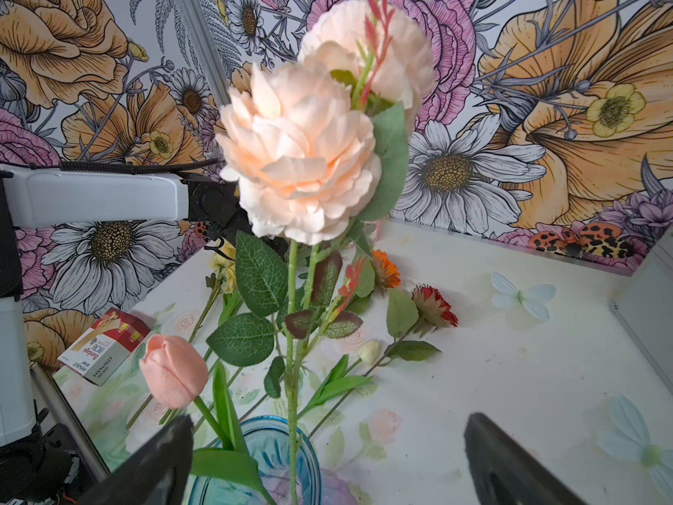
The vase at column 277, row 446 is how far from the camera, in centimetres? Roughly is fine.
23 centimetres
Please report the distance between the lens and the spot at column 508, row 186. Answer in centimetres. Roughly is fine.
58 centimetres
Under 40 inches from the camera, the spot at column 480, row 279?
yes
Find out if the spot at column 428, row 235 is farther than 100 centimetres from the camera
no
